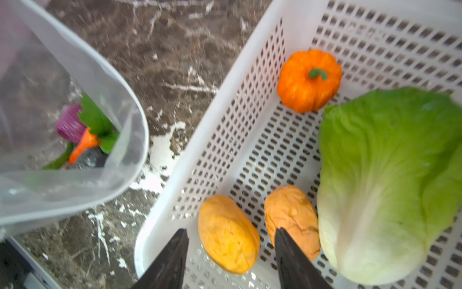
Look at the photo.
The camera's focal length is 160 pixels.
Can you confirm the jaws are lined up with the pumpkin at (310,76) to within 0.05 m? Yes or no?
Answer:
no
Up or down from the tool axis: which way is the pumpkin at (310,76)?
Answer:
up
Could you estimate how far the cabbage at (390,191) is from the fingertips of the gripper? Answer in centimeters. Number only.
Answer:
14
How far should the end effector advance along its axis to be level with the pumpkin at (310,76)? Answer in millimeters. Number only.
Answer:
150
